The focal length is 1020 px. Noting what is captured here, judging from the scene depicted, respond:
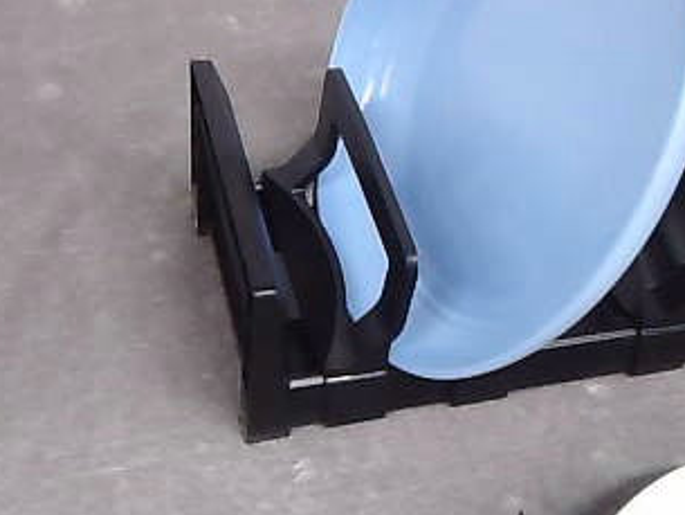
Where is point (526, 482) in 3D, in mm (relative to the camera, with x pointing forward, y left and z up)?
(366, -68, -83)

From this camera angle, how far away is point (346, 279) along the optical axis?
0.397 meters

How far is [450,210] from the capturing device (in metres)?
0.395

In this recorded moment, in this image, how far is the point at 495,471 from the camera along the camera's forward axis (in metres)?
0.369

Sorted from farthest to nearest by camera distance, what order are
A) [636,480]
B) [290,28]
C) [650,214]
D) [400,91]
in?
[290,28]
[400,91]
[636,480]
[650,214]

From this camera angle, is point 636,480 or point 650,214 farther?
point 636,480

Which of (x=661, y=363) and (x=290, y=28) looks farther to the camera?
(x=290, y=28)

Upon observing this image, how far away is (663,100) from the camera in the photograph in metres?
0.303

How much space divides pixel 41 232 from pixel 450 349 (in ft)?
0.602

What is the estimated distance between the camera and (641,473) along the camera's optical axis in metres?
0.374

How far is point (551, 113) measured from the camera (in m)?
0.358

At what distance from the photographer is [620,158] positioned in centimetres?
31.6

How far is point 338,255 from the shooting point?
0.405 metres

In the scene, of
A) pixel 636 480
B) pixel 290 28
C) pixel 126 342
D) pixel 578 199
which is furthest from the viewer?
pixel 290 28

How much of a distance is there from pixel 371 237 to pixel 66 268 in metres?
0.123

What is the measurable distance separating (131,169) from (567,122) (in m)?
0.204

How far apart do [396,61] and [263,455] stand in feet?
0.577

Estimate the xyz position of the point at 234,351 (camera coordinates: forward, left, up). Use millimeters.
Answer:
(397, 42, -37)

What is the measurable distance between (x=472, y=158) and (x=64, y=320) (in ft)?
0.553

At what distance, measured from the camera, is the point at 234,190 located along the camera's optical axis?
1.133 ft

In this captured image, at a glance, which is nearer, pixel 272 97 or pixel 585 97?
pixel 585 97

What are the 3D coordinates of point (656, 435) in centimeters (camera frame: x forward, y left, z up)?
(38.7, -12.2, -6.9)

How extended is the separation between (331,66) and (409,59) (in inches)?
1.29
